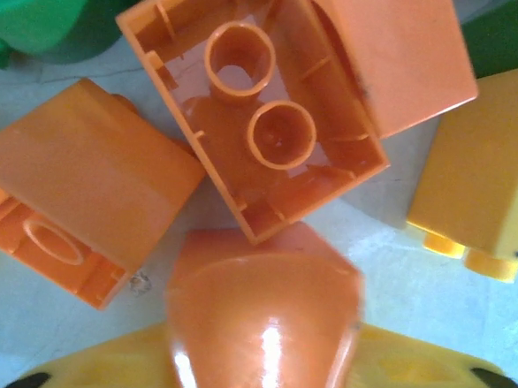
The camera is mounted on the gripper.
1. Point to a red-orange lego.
x=265, y=327
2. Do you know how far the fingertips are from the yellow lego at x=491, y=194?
~6.4 centimetres
